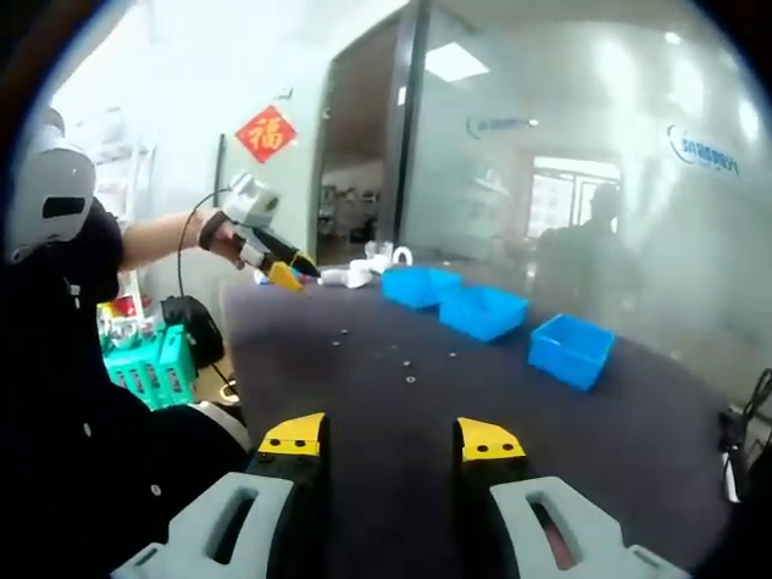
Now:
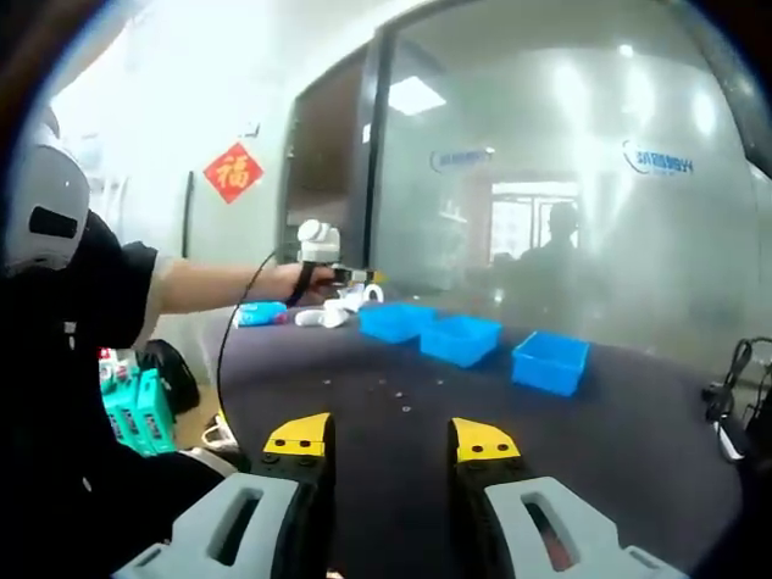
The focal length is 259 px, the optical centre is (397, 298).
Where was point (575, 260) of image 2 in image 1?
[611, 246]
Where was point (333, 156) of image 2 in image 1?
[370, 118]
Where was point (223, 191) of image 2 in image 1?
[256, 153]
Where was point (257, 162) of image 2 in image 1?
[291, 124]
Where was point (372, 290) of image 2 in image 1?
[402, 253]
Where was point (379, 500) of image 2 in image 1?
[365, 474]
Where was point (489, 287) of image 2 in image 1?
[523, 261]
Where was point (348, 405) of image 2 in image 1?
[354, 372]
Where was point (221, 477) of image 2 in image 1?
[226, 431]
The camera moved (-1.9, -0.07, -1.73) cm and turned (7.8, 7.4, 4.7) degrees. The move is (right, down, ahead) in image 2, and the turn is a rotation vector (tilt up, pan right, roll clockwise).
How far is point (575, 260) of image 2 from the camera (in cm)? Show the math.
Match in image 1: (611, 246)
Lens distortion: too large to triangulate
Depth by eye ≈ 56.1 cm
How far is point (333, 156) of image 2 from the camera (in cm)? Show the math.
Match in image 1: (370, 118)
Lens distortion: too large to triangulate
Depth by eye ≈ 128.3 cm
